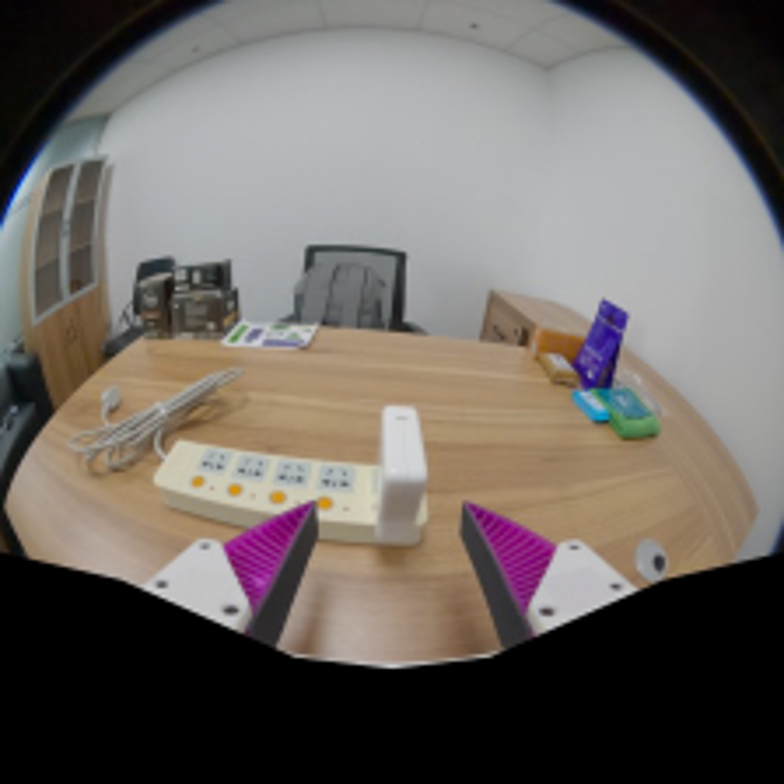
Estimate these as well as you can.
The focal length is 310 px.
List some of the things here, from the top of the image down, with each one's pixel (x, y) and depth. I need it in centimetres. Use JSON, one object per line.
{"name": "black office chair", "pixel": [390, 267], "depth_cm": 115.4}
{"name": "black cardboard box", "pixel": [201, 274], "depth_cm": 50.4}
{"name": "gray backpack", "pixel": [344, 292], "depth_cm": 103.4}
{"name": "black cardboard box", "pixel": [155, 295], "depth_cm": 49.8}
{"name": "black cardboard box", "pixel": [194, 316], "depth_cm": 53.9}
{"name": "orange box", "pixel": [544, 341], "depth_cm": 64.9}
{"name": "purple snack bag", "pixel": [596, 358], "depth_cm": 54.5}
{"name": "brown packet", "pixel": [558, 369], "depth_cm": 56.5}
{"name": "blue packet", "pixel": [589, 404], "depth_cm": 47.5}
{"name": "green packet", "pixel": [628, 414], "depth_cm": 44.1}
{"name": "white power adapter", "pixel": [400, 456], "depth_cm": 18.6}
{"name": "white power strip", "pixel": [383, 502], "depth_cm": 18.6}
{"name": "white power strip", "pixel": [575, 582], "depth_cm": 6.6}

